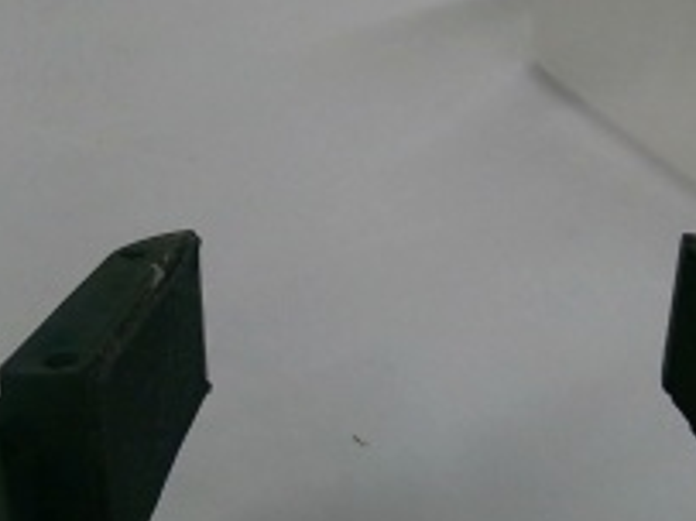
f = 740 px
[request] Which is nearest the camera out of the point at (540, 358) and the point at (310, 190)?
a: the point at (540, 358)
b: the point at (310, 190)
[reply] a
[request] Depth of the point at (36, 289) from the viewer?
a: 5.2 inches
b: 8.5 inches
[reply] b
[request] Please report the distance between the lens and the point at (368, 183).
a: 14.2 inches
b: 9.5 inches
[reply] b
